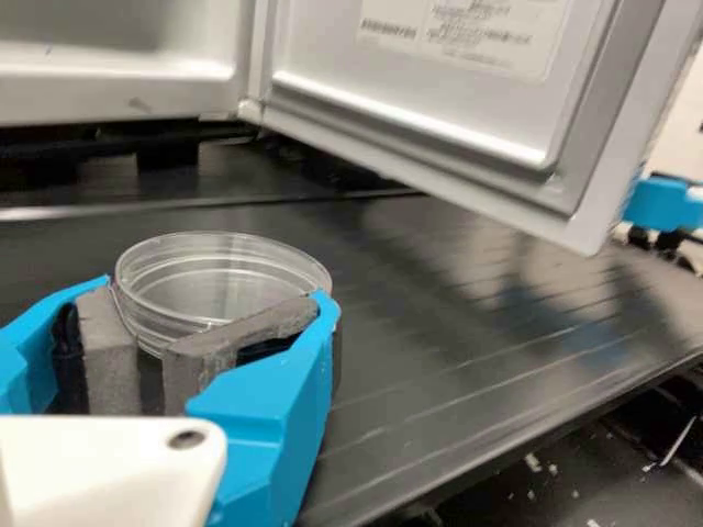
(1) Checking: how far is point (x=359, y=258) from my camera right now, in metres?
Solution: 0.314 m
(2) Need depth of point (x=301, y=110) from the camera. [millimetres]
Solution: 414 mm
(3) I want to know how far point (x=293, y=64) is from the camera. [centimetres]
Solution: 41.3 cm
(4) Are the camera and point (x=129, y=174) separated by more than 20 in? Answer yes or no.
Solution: no
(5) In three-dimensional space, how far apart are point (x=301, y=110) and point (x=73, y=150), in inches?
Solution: 6.9 in
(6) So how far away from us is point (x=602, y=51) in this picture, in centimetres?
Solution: 24.7 cm
